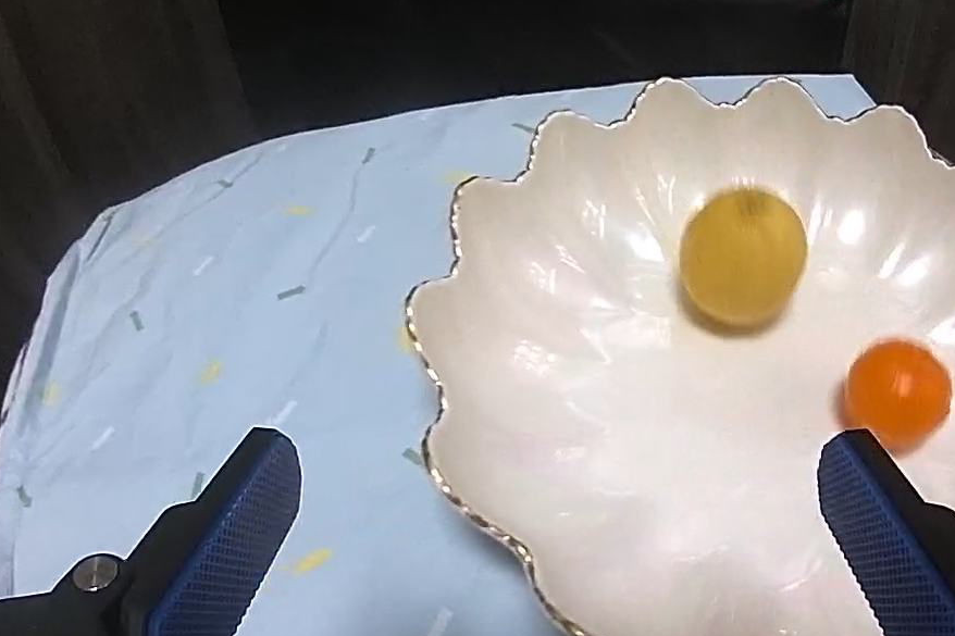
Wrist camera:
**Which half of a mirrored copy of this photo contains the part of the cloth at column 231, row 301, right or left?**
right

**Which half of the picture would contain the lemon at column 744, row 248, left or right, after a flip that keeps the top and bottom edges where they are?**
left

